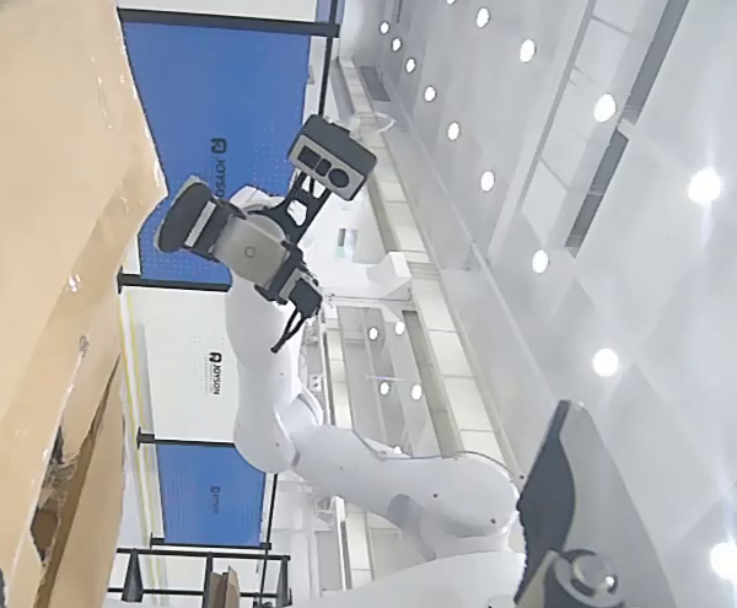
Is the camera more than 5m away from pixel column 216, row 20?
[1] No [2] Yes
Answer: 1
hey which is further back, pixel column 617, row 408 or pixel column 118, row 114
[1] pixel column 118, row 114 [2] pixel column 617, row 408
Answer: 2
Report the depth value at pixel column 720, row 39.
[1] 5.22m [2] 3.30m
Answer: 1
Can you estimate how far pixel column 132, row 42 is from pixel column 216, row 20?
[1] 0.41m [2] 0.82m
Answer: 1
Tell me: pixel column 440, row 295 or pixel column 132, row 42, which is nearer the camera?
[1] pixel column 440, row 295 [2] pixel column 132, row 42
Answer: 2
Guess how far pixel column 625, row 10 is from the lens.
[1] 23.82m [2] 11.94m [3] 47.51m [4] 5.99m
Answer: 4
